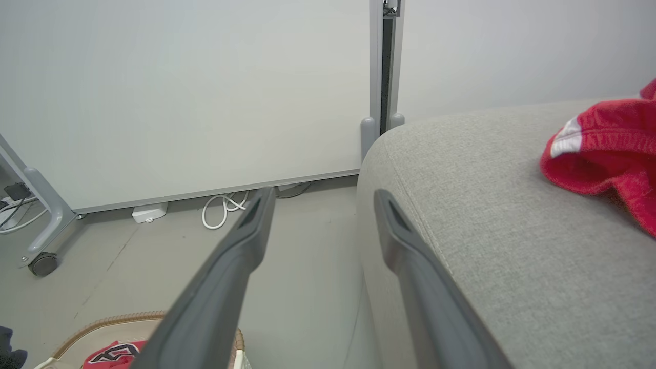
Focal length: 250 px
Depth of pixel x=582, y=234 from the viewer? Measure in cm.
About 16.6 cm
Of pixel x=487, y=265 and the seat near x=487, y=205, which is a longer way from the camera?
The seat near x=487, y=205
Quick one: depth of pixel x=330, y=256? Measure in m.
About 0.622 m
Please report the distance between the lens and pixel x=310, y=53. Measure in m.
About 0.569 m
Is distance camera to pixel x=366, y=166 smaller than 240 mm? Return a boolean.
False
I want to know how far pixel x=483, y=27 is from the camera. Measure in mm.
About 558 mm
